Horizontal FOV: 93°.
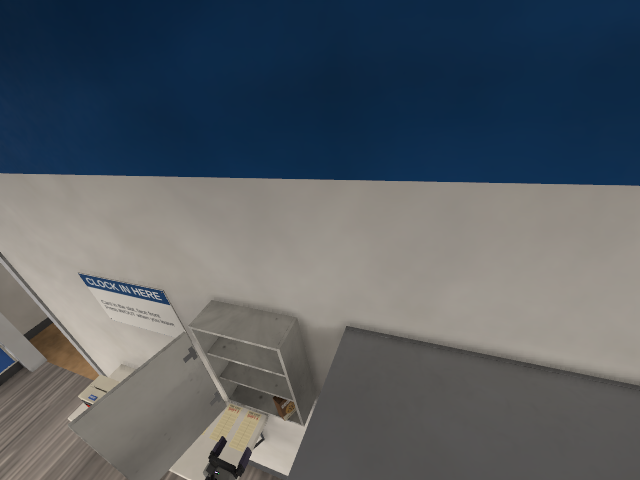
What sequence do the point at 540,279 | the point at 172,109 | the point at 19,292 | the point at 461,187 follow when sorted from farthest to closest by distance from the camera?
the point at 19,292, the point at 172,109, the point at 540,279, the point at 461,187

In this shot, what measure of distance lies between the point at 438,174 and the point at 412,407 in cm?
53.3

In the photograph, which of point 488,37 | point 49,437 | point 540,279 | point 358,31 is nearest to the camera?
point 488,37

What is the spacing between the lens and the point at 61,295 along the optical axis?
5.583ft

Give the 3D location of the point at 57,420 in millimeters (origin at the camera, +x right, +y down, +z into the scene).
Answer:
(-2308, 1587, 2699)

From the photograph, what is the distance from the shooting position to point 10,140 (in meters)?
1.055

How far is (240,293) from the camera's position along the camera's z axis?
106.4cm

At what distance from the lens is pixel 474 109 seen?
516mm

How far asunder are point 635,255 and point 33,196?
72.07 inches

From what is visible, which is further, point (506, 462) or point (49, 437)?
point (49, 437)

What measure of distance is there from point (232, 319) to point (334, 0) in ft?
3.018

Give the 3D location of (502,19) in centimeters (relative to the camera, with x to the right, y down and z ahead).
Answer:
(26.3, -31.8, 44.2)

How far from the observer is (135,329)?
158.6 centimetres

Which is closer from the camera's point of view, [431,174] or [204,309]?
[431,174]

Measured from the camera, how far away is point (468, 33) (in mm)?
465

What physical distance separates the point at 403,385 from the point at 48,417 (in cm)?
350.3

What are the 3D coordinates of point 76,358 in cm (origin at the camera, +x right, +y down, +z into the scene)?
(-259.5, 126.3, 327.1)

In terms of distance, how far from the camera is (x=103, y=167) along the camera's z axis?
0.954 meters

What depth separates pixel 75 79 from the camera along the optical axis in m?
0.797

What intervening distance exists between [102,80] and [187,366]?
0.893 metres

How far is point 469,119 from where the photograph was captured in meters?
0.526

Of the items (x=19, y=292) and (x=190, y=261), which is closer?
(x=190, y=261)

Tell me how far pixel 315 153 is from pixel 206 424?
114.4 cm
